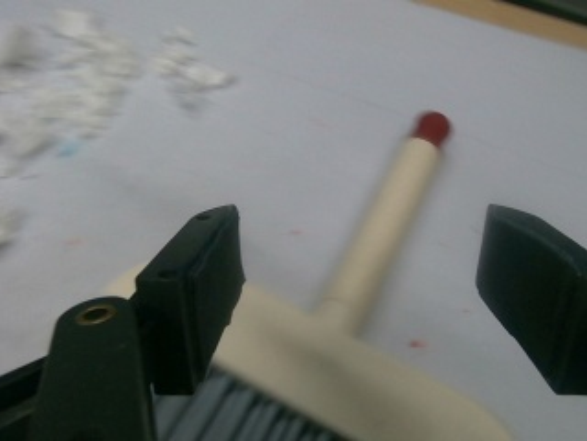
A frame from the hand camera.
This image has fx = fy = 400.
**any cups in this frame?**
No, there's no cup in view.

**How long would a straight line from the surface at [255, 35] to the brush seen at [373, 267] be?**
187 mm

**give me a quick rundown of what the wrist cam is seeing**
A brush with a long handle lies on a pale surface, between two dark gripper fingers. Some crumpled white scraps are scattered at the upper left. The image is a bit blurry.

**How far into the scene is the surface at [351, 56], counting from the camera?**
266 mm

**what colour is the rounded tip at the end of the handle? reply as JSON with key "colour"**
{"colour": "red"}

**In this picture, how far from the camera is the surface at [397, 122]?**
232 mm

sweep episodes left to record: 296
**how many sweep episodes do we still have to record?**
There are 296 sweep episodes left to record.

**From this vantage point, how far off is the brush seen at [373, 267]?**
177 mm

